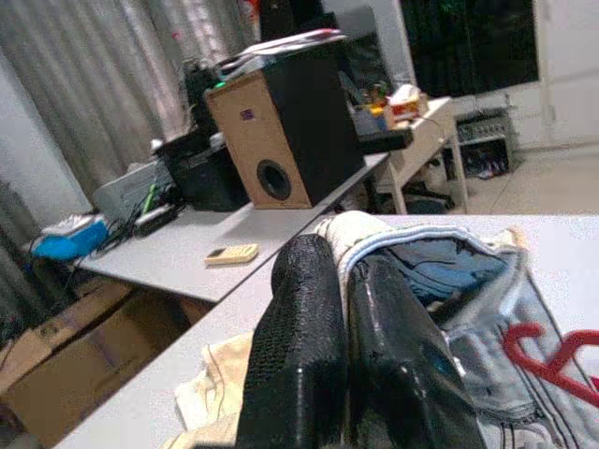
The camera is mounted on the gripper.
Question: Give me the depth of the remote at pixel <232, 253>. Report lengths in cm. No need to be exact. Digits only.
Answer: 78

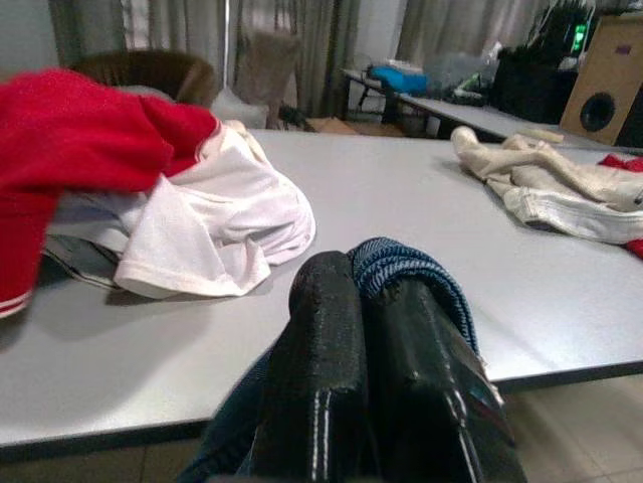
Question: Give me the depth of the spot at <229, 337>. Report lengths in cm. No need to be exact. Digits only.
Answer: 29

